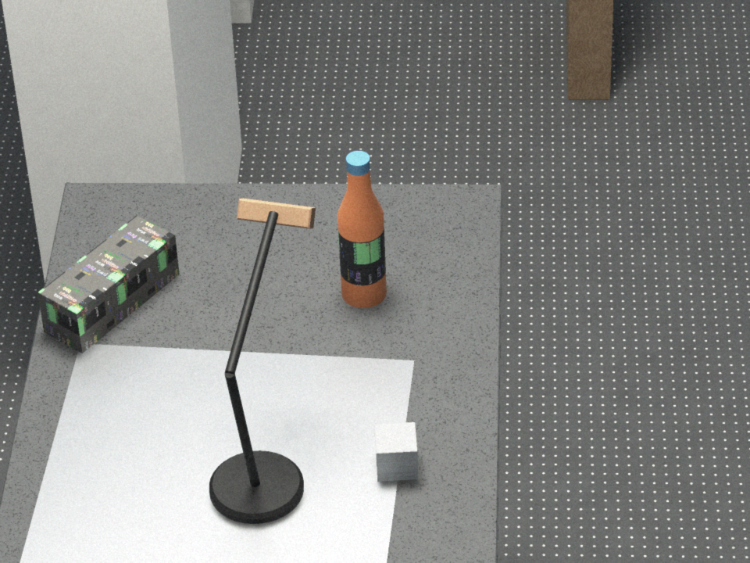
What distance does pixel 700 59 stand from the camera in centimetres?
535.8

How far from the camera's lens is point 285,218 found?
10.411 feet

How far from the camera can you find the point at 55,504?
10.748 ft

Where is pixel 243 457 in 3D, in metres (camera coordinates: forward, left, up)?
(3.301, 0.163, -0.218)

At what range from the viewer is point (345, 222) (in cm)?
344.0

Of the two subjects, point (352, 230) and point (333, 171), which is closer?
point (352, 230)

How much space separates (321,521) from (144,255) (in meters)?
0.485

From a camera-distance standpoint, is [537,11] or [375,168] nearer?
[375,168]

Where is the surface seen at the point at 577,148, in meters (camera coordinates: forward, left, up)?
(5.161, -0.393, 0.258)

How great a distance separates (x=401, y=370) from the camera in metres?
3.435

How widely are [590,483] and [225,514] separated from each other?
1.365m

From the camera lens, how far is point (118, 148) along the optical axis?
4.266m

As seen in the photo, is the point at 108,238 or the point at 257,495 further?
the point at 108,238

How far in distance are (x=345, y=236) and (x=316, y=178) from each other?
5.479ft

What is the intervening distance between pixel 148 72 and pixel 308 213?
1061 mm

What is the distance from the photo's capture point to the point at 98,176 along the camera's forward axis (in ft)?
14.132

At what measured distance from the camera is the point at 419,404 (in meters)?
3.388
